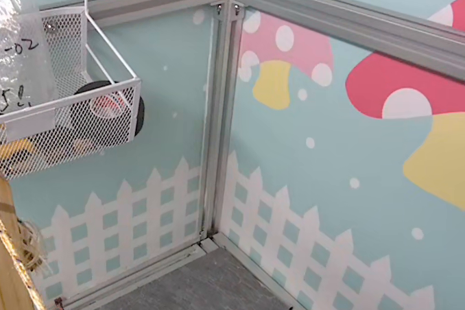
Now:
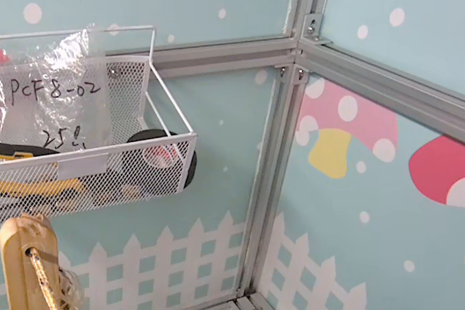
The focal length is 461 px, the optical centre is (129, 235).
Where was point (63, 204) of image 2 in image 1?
[16, 166]
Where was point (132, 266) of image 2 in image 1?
[95, 223]
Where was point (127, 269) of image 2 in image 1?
[91, 227]
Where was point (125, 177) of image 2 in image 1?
[75, 131]
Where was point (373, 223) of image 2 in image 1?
[319, 148]
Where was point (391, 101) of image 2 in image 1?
[324, 25]
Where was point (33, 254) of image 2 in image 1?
out of view
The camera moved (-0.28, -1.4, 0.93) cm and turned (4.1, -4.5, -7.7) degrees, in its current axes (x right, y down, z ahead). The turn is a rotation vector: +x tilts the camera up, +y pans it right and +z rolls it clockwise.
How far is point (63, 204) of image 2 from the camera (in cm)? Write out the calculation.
Match in image 1: (16, 166)
Lens distortion: small, but non-square pixels can throw off triangulation
Depth by eye ≈ 48.5 cm
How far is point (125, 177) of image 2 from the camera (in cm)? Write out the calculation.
Match in image 1: (75, 131)
Lens distortion: small, but non-square pixels can throw off triangulation
Depth by eye ≈ 49.0 cm
